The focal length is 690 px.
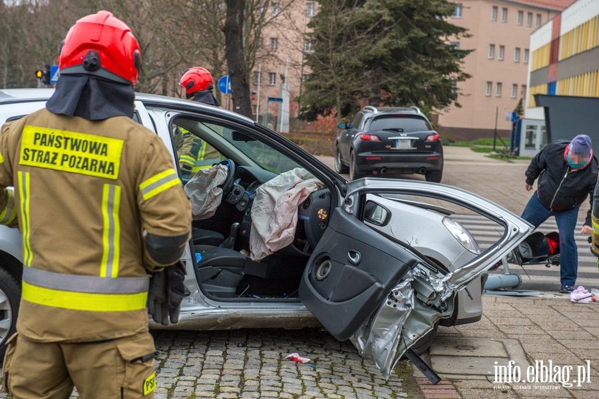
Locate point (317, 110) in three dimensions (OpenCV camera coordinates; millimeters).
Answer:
(840, -4249, 32750)

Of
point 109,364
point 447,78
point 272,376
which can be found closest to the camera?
point 109,364

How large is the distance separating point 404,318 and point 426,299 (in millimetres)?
191

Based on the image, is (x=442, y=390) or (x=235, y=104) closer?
(x=442, y=390)

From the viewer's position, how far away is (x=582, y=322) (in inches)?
240

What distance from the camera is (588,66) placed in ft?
131

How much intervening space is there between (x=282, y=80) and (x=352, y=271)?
3644 centimetres

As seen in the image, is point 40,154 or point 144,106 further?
point 144,106

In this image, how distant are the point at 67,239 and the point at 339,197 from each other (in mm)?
2697

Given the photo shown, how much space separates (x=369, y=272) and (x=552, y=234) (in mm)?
4355

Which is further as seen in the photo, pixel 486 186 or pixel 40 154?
pixel 486 186

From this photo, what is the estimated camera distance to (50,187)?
2.27 meters

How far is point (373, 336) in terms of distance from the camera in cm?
400

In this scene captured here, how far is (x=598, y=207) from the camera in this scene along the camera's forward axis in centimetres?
430

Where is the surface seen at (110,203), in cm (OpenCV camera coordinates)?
(-62, 1, 227)

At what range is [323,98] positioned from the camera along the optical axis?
100 feet

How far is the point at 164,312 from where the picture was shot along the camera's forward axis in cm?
256

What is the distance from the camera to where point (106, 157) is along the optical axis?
2244 millimetres

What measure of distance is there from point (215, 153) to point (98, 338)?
11.7ft

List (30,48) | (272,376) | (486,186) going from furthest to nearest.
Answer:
(30,48), (486,186), (272,376)

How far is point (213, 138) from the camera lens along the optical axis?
568 cm

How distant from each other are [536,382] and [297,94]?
45.2m

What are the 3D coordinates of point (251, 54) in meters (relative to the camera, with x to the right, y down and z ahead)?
(-1.85, -5.55, 26.41)
